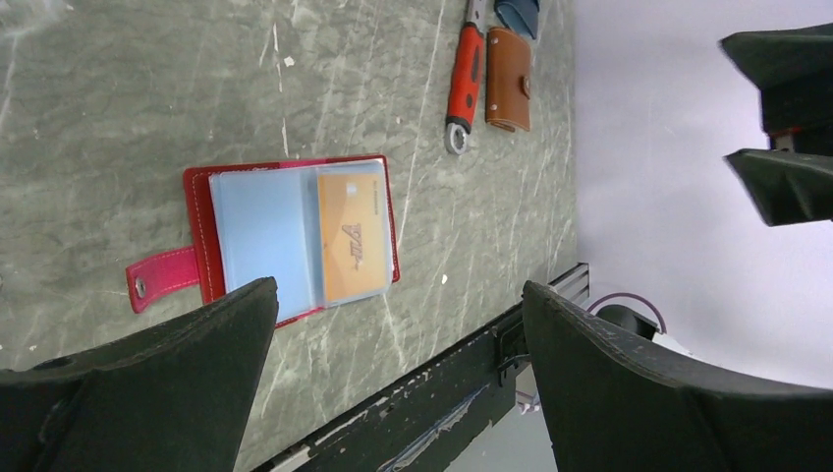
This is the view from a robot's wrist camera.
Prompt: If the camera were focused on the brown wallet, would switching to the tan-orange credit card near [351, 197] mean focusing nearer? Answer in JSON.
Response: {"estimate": "yes"}

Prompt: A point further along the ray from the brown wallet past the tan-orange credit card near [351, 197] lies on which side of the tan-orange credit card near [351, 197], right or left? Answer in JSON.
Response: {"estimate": "left"}

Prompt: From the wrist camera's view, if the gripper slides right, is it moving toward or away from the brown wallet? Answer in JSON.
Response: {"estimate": "toward"}

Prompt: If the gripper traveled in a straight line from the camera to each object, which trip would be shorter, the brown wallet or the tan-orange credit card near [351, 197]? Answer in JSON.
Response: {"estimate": "the tan-orange credit card"}

